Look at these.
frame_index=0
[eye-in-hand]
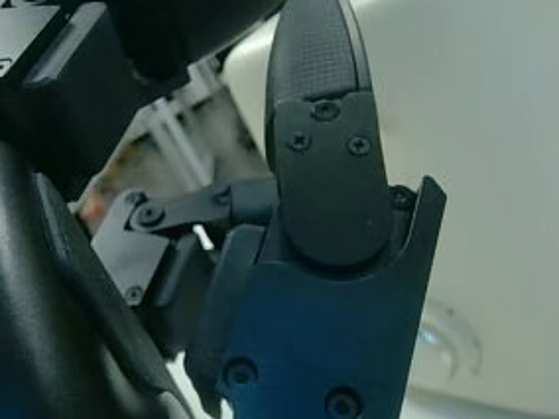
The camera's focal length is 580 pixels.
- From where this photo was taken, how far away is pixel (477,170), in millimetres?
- Depth: 205 millimeters.
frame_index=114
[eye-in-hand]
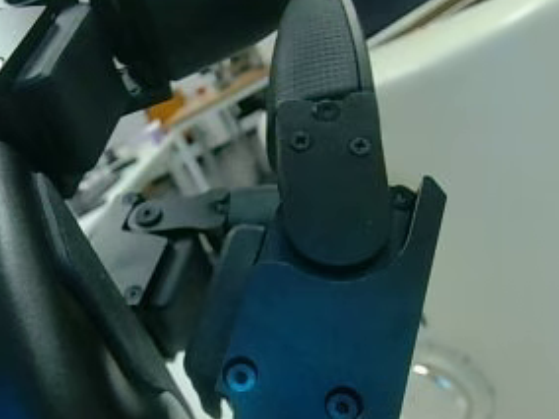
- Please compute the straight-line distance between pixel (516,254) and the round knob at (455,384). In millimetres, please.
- ~74 millimeters
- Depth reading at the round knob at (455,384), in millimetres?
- It's about 262 millimeters away.
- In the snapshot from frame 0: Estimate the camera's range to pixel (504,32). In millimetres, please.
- Depth: 188 millimeters.
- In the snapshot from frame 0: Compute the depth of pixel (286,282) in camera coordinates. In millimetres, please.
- The camera is 80 millimeters from pixel (286,282).
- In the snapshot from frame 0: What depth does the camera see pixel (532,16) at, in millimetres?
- Somewhere near 187 millimeters.
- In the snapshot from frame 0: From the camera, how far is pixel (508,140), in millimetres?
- Somewhere near 198 millimeters.
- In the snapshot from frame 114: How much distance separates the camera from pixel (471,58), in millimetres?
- Depth: 200 millimeters.
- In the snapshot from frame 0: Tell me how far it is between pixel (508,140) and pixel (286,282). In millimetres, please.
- I get 141 millimeters.
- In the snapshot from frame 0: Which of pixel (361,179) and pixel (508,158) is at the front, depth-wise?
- Pixel (361,179) is nearer.
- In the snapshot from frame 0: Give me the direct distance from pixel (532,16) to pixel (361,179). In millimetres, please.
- They're about 130 millimeters apart.
